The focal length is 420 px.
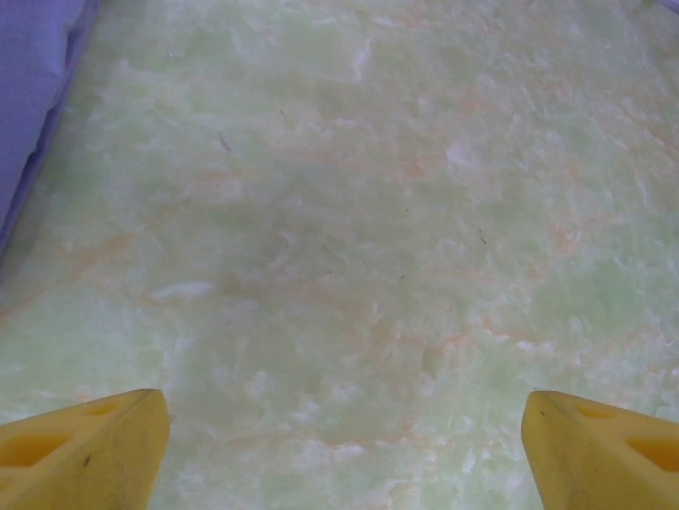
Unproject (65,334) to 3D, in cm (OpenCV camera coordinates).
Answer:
(-12.5, 3.6, 18.9)

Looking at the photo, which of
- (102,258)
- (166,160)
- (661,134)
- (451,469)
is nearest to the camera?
(102,258)

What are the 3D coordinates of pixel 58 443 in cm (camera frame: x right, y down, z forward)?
(-4.7, 3.2, 7.0)

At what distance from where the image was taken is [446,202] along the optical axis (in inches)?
11.84

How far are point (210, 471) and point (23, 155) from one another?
0.166 m

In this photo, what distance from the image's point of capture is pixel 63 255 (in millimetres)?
196

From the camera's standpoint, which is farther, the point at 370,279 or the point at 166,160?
the point at 370,279

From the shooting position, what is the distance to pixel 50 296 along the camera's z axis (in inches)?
7.47

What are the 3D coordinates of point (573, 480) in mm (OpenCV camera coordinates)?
(43, 41, 76)

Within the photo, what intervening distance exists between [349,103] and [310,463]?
0.226 m

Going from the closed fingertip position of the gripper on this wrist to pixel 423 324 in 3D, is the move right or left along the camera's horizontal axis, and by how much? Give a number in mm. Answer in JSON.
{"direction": "right", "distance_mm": 53}

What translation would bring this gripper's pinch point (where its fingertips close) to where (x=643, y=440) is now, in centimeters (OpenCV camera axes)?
(5.0, 0.2, -2.5)

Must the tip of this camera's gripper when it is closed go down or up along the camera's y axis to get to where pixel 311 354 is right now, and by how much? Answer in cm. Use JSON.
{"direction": "down", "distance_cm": 2.6}

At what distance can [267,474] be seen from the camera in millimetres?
209

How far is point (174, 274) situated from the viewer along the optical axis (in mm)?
214

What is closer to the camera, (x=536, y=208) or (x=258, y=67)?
(x=258, y=67)

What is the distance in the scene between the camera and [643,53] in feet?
1.560

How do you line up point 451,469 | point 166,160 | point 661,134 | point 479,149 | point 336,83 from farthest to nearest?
point 661,134 → point 479,149 → point 336,83 → point 451,469 → point 166,160

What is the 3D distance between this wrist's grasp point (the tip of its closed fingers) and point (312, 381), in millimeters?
141

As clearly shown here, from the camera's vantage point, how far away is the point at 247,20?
0.269m

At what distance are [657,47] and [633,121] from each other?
0.141 metres

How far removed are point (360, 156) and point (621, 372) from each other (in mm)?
272

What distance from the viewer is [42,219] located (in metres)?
0.196

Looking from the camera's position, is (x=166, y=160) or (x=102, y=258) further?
(x=166, y=160)

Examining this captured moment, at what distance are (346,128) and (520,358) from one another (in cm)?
20.1

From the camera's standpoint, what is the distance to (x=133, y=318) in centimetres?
20.1

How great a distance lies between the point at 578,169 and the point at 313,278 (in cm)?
28.2
